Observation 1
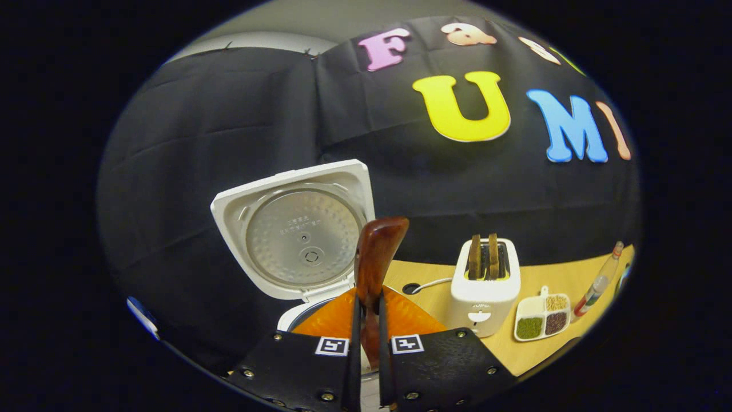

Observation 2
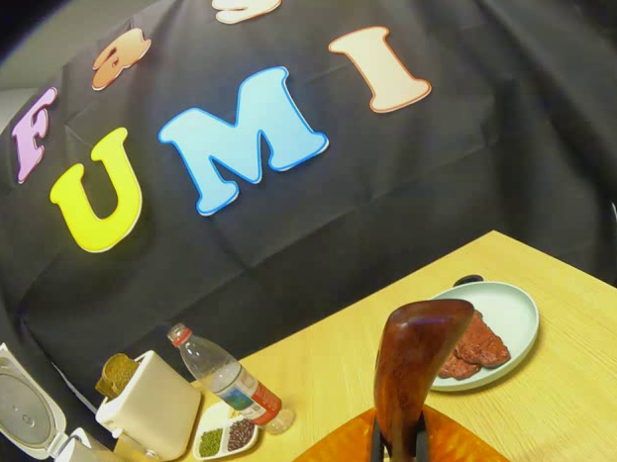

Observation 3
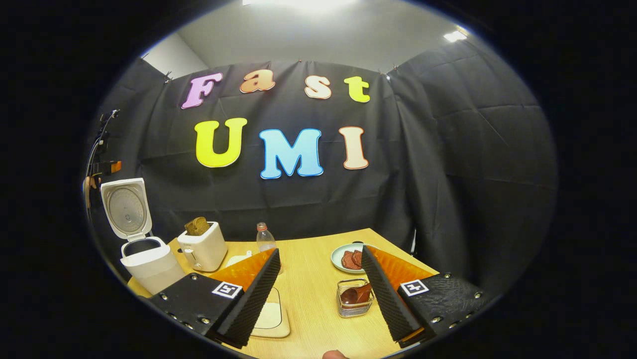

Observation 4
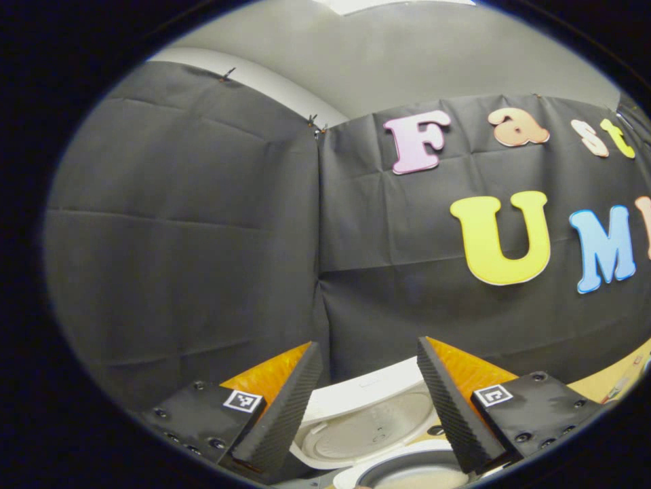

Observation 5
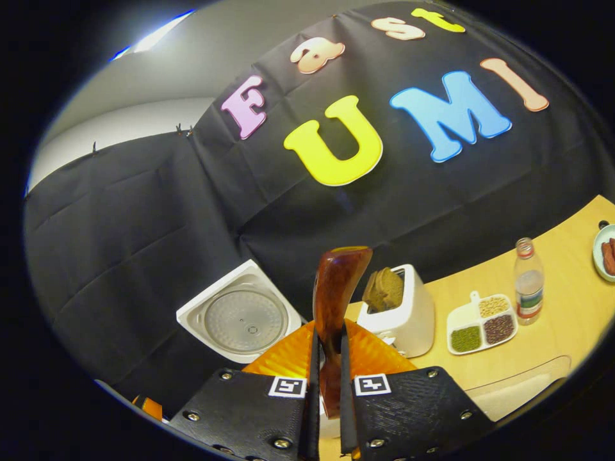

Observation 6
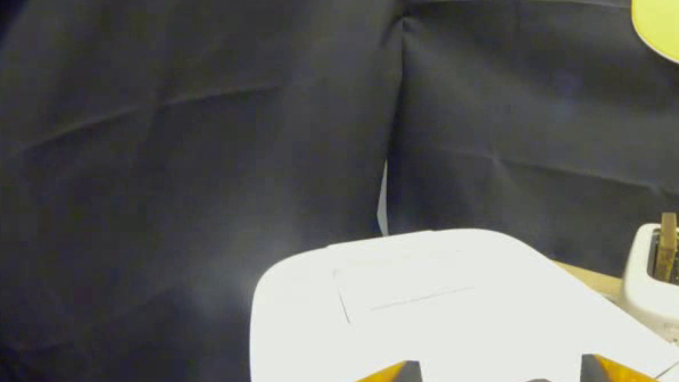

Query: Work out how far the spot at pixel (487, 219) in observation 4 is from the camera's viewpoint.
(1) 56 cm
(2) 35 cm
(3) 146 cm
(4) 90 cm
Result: 1
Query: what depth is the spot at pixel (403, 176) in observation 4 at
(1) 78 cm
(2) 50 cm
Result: 1
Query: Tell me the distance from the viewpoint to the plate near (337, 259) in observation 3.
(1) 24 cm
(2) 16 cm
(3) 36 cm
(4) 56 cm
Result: 4
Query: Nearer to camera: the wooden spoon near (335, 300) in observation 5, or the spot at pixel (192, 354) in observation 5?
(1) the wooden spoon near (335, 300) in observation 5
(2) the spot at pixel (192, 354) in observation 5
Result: 1
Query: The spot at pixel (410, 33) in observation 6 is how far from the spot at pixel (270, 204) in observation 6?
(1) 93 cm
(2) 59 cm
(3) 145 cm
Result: 2
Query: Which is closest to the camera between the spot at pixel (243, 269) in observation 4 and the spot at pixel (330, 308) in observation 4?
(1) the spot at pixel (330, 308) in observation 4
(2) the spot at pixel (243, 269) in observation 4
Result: 2
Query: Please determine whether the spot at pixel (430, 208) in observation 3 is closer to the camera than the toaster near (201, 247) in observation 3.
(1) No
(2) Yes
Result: 1
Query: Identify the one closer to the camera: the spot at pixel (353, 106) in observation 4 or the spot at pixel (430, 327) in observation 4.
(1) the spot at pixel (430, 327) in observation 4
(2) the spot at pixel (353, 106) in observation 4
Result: 1
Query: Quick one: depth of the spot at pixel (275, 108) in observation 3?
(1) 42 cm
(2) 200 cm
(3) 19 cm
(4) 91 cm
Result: 4
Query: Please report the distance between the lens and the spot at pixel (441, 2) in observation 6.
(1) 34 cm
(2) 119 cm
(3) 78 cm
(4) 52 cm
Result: 3
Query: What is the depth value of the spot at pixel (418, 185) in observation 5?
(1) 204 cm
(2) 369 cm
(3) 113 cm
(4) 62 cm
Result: 4
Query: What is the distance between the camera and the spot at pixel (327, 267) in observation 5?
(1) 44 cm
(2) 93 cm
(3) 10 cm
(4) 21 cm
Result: 3
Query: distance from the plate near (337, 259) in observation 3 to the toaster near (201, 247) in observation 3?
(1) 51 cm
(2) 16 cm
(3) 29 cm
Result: 1
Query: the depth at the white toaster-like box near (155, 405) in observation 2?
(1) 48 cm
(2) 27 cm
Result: 1
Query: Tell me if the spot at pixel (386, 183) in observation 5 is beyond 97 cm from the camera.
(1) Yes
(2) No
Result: 2
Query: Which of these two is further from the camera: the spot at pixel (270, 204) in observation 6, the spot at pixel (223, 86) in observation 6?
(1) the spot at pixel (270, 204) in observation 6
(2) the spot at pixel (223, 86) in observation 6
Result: 1
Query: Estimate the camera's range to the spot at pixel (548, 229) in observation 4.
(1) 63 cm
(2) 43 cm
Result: 2
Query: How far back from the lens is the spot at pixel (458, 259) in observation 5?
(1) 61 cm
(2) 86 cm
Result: 1
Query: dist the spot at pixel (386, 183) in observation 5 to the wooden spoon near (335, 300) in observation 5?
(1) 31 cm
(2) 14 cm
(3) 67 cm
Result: 3
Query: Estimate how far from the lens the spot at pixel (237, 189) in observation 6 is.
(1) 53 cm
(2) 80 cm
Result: 2
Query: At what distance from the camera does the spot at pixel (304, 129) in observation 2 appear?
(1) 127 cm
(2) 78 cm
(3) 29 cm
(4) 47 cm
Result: 2
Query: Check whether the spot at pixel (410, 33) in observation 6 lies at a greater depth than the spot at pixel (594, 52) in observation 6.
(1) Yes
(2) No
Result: 1
